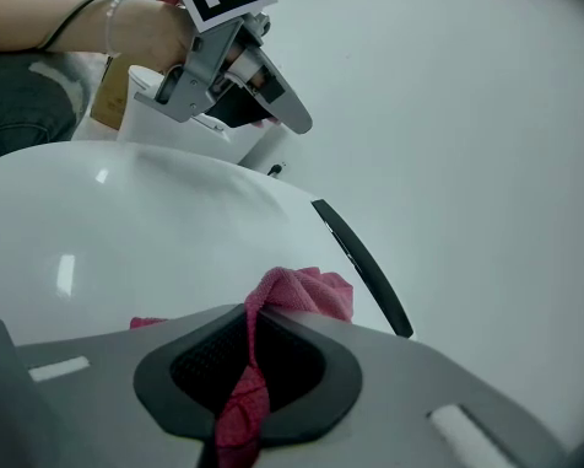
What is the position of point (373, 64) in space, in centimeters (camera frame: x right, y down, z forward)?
(38.0, -67.9, 57.5)

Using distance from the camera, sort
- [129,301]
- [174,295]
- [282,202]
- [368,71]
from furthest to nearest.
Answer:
[368,71], [282,202], [174,295], [129,301]

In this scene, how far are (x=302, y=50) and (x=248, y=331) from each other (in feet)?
4.439

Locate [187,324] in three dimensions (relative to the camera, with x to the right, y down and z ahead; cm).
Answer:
(-4.6, 4.4, 7.4)

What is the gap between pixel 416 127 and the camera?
0.486 meters

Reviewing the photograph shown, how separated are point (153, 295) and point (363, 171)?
2.030ft

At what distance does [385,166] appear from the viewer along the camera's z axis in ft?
1.745

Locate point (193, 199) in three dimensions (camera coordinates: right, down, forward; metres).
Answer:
(-0.101, -0.034, 0.169)

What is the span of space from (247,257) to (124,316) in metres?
0.116

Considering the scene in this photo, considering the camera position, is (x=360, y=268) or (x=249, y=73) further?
(x=360, y=268)

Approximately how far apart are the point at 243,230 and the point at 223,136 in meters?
0.637

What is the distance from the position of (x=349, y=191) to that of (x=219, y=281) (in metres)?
0.541

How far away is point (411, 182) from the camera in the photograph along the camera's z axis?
0.488 m

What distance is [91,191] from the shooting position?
0.089m

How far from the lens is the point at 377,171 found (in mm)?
546

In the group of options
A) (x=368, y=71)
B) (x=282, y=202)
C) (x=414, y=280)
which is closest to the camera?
(x=282, y=202)

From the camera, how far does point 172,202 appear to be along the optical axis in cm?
14.8

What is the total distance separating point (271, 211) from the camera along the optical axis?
0.853 feet

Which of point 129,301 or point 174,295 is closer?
point 129,301

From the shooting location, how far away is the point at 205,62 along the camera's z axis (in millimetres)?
94

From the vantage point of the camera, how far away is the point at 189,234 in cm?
14.4

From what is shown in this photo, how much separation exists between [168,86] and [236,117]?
85mm
